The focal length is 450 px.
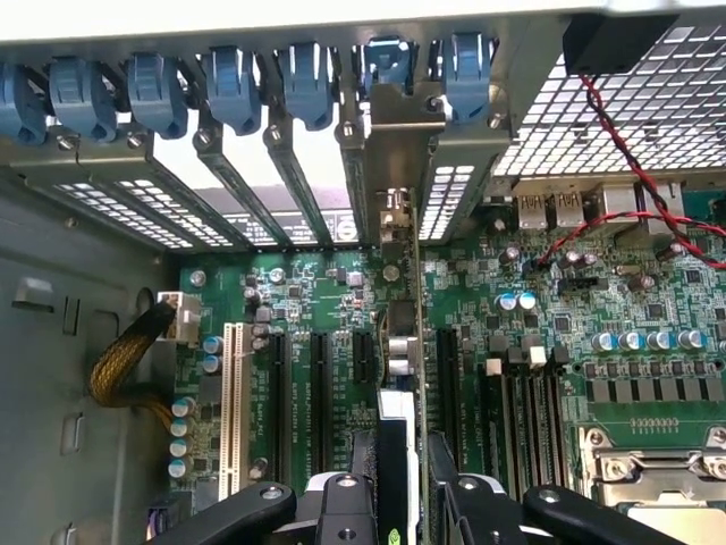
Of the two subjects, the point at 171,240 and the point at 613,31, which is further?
the point at 171,240

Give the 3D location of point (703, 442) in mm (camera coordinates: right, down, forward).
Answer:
(159, 76, 205)

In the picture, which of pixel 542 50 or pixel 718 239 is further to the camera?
pixel 718 239

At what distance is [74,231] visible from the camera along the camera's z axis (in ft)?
0.542

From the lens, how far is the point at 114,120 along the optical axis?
0.124 metres

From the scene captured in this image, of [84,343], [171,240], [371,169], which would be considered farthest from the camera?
[171,240]

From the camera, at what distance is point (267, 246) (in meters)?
0.227

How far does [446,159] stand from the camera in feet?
0.430

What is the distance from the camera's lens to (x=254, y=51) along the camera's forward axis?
0.362 ft

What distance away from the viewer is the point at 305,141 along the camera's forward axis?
0.127 meters

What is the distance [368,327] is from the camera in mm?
224

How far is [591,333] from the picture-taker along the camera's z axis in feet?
0.713

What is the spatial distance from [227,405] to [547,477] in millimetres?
152

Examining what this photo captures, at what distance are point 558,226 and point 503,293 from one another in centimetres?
4.2

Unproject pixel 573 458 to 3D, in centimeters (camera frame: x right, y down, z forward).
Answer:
(9.8, 8.4, 20.6)

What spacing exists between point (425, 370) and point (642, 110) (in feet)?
0.454

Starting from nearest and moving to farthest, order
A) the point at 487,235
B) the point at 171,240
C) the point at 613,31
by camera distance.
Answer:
the point at 613,31 < the point at 171,240 < the point at 487,235

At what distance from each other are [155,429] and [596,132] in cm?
22.9

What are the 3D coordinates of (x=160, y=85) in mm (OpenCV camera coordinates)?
(-52, -49, 113)

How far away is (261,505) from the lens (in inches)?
3.84

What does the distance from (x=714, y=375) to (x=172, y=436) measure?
260 mm

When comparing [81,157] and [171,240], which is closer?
[81,157]

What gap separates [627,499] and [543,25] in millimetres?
199
